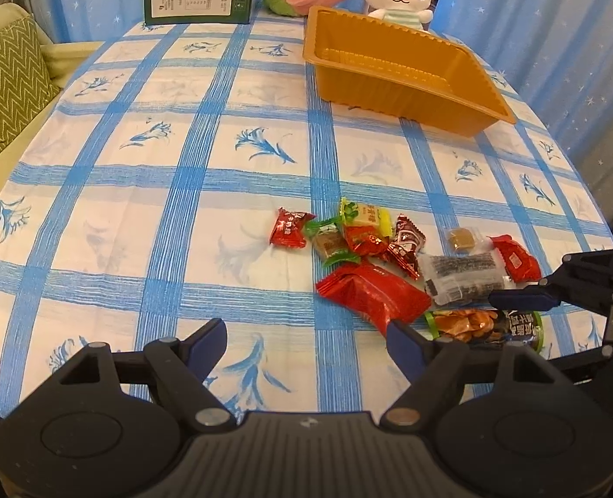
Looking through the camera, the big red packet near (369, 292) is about 20.2 centimeters away.
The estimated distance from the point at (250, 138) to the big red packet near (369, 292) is 19.8 centimeters.
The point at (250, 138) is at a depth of 30.7 centimeters.
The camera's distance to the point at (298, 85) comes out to 37.7 centimeters.
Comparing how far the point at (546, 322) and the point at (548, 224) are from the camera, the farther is the point at (548, 224).
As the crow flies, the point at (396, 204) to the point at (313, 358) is 16.2 centimeters.
